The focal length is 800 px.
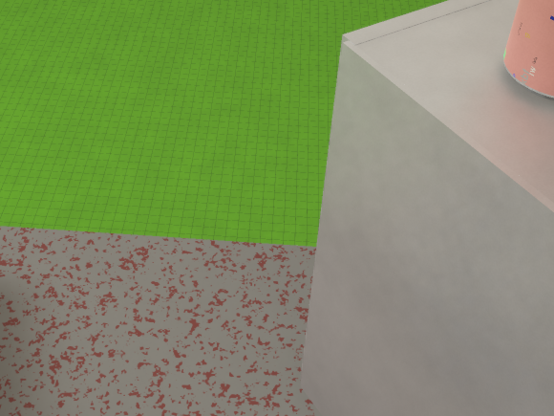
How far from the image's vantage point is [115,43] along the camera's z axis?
2148mm

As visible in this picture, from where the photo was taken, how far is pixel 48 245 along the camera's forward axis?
0.693 m

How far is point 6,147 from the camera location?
5.960 ft

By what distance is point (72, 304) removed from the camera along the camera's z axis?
647mm

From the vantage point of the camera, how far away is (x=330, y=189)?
1.510ft

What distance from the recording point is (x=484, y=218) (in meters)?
0.354

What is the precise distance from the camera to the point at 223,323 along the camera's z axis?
0.642 metres

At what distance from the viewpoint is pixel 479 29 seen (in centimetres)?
41.3

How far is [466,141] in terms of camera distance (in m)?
0.347
